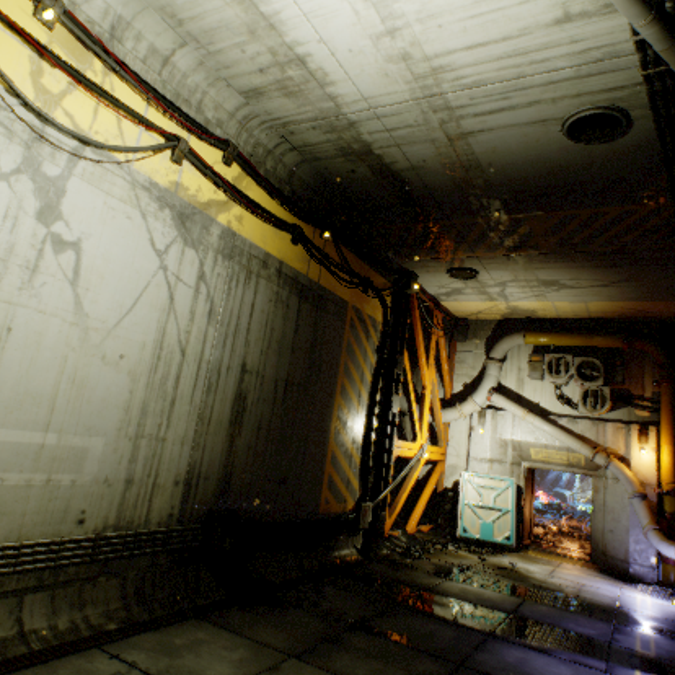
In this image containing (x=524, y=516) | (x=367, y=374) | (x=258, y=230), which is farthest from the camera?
(x=524, y=516)

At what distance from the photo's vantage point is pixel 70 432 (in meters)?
5.96

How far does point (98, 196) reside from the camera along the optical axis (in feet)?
19.9

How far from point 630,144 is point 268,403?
6929 millimetres

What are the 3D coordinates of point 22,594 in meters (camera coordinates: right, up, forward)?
(-3.29, -2.66, 5.59)

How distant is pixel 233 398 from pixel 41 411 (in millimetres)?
3118

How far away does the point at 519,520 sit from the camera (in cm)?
1660

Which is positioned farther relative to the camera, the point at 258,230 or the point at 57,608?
the point at 258,230

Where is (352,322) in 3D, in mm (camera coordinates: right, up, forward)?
(350, 385, 11724)

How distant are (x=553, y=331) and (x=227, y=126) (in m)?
12.4

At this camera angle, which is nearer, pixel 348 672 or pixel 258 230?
pixel 348 672

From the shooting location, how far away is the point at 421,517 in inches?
673

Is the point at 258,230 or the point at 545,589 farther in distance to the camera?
the point at 545,589

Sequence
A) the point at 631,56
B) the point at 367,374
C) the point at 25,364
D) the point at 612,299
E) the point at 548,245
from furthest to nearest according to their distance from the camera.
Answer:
the point at 612,299
the point at 367,374
the point at 548,245
the point at 631,56
the point at 25,364

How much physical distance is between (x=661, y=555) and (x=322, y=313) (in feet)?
36.8

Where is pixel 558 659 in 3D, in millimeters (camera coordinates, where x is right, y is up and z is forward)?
(3008, -4352, 7444)

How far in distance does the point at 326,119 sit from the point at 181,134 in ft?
7.27

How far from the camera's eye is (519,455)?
55.4 ft

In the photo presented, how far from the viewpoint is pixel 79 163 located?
5837 mm

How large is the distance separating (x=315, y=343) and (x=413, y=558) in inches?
230

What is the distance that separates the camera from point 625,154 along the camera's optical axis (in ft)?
25.3

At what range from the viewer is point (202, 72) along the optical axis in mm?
7087

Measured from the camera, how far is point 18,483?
549 cm
